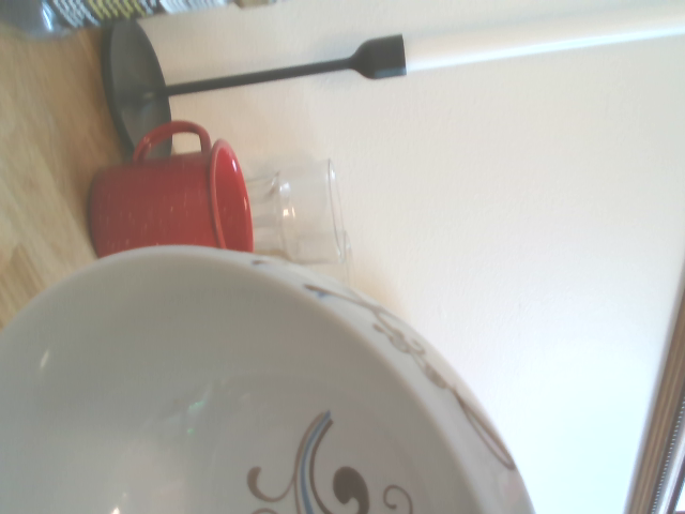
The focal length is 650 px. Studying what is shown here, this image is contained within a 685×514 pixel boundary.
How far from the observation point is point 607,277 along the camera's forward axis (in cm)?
66.1

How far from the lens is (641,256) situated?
64.7cm

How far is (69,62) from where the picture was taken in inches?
14.73

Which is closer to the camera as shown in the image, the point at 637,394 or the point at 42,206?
the point at 42,206

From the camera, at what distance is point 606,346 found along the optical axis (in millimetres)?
710

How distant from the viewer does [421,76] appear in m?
0.549

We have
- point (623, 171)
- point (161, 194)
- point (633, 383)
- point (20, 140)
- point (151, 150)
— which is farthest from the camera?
point (633, 383)

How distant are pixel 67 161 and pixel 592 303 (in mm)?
529

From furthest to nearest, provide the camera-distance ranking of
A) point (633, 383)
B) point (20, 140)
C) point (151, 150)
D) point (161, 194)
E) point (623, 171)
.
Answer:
1. point (633, 383)
2. point (623, 171)
3. point (151, 150)
4. point (161, 194)
5. point (20, 140)

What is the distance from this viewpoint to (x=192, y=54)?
1.754 ft

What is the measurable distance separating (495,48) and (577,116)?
0.100 metres

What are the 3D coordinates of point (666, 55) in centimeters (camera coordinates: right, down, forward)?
(26.6, -16.2, 54.2)

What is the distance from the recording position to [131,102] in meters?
0.443

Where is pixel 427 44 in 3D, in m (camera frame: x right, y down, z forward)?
(0.067, -0.167, 0.526)

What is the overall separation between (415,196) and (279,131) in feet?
0.463

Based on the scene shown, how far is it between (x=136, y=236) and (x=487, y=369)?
47.6 cm

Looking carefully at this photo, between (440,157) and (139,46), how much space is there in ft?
0.888

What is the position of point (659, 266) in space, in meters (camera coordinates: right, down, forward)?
(0.314, 0.015, 0.653)

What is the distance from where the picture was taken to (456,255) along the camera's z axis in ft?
2.128

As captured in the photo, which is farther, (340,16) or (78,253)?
(340,16)

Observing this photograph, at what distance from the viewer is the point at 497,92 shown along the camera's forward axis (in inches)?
21.93

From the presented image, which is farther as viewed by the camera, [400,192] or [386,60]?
[400,192]

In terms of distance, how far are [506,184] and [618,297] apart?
18.4cm
